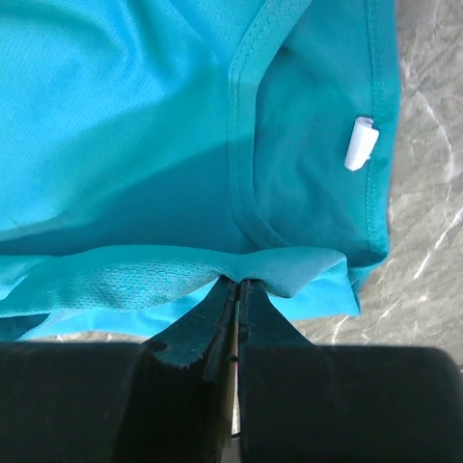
Q: The small white label stays put; if you carried the teal cloth at 143,149 there, would you move it right or left across the image?
A: Right.
Q: Check this for me: is the small white label narrower than 3 cm? Return a boolean.
A: True
